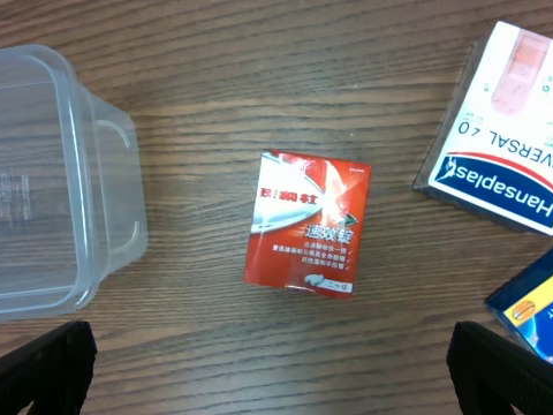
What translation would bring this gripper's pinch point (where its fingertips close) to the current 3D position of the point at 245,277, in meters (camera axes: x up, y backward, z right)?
(-0.010, -0.145, -0.017)

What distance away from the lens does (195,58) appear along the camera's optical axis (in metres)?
0.27

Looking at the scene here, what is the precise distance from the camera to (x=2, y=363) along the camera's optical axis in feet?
0.22

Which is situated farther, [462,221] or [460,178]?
[462,221]

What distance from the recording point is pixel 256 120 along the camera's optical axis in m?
0.27

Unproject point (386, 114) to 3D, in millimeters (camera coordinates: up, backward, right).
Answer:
(65, -264, 77)

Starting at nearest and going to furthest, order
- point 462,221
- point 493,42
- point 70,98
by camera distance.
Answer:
point 70,98, point 493,42, point 462,221

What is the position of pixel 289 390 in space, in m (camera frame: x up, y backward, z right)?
(-0.135, -0.276, 0.010)

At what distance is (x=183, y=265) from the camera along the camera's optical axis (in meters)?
0.28

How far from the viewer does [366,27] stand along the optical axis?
0.864 ft

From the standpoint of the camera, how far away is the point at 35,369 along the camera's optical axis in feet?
0.24

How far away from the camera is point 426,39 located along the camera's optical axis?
0.856 feet

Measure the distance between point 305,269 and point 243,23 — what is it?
0.591 feet

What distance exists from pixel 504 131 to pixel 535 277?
9.9cm

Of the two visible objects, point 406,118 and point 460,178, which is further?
point 406,118

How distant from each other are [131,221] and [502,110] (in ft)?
0.79

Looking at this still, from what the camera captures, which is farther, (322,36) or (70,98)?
(322,36)

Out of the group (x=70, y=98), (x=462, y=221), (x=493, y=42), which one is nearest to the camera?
(x=70, y=98)

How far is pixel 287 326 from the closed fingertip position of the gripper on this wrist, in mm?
187

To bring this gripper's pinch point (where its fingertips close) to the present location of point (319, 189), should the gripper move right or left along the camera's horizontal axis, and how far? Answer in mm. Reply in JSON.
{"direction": "right", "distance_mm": 30}

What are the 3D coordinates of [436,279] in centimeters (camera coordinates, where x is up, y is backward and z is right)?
(-5.1, -26.6, 11.2)

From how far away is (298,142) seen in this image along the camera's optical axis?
26.9cm

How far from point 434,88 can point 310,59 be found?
0.292 feet

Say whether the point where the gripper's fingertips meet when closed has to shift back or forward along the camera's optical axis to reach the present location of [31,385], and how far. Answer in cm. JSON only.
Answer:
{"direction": "back", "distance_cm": 2.4}

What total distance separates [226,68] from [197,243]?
0.13 metres

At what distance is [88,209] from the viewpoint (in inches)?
6.98

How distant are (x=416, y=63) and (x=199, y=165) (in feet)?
0.56
